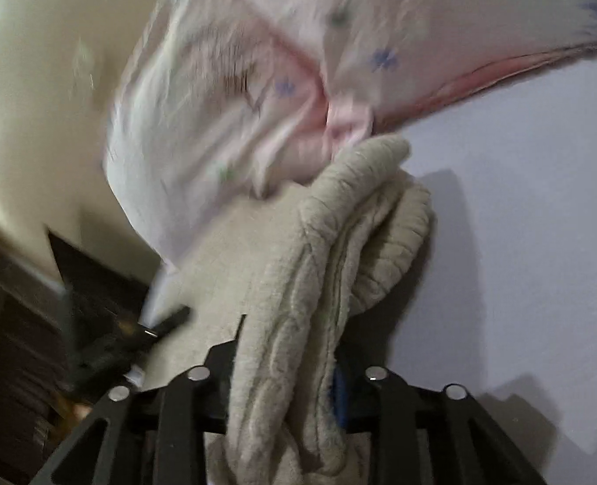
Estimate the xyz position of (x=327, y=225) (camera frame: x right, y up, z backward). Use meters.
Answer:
(0.011, 0.006, -0.098)

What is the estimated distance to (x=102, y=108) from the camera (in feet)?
1.453

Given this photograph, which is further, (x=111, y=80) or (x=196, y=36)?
(x=111, y=80)

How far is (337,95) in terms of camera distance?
23.1 centimetres

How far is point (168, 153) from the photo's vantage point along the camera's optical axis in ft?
1.031

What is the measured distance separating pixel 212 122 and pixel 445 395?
32.2 cm

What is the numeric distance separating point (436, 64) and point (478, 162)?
87 millimetres

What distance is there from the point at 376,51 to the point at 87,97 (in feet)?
2.110

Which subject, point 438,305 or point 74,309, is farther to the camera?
point 74,309

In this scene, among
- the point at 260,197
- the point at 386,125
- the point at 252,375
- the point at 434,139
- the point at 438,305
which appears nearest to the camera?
the point at 252,375

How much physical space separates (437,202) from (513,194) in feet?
0.186

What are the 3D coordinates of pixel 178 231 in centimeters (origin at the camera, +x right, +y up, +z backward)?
(-20.0, 2.1, -41.7)

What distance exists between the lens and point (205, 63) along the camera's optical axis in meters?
0.240

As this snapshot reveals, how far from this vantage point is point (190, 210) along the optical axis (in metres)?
0.372

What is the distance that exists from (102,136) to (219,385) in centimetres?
71.7

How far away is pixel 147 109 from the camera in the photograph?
28.1 cm

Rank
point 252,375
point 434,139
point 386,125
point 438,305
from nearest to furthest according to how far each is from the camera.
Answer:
point 252,375, point 438,305, point 434,139, point 386,125

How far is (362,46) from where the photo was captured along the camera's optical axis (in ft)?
0.568

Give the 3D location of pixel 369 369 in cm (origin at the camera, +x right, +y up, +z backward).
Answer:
(2.3, -4.0, -7.7)

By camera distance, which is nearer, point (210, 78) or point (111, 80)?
point (210, 78)

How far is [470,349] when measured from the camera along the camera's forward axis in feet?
0.360

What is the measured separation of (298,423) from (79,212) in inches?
42.88

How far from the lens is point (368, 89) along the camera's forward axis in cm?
20.6
